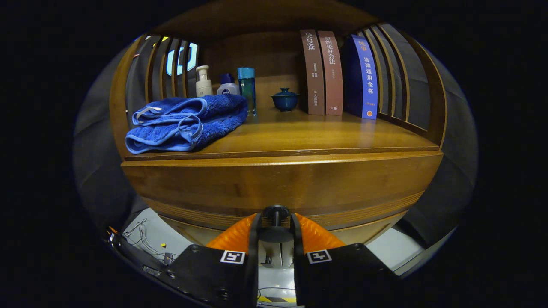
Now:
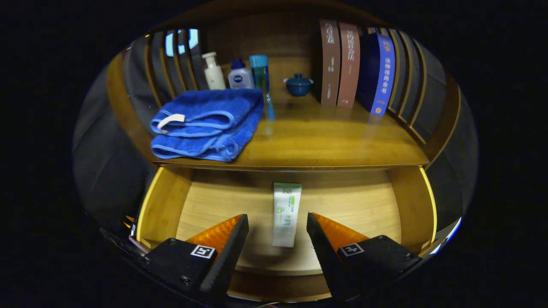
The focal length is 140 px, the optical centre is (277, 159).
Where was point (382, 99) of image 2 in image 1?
[370, 100]
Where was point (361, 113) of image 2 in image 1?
[353, 118]
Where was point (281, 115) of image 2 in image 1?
[264, 120]
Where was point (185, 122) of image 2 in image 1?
[162, 114]
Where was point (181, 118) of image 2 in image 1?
[159, 110]
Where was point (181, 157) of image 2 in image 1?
[150, 151]
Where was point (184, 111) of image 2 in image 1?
[166, 108]
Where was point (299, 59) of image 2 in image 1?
[287, 77]
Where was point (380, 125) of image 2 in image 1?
[374, 124]
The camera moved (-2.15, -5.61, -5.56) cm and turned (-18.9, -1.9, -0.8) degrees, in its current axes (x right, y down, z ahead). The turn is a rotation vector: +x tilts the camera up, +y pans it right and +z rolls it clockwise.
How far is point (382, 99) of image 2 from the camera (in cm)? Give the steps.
In image 1: (370, 100)
Lens distortion: too large to triangulate
Depth: about 22.0 cm
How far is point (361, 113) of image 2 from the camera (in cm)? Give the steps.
In image 1: (353, 118)
Lens distortion: too large to triangulate
Depth: about 26.0 cm
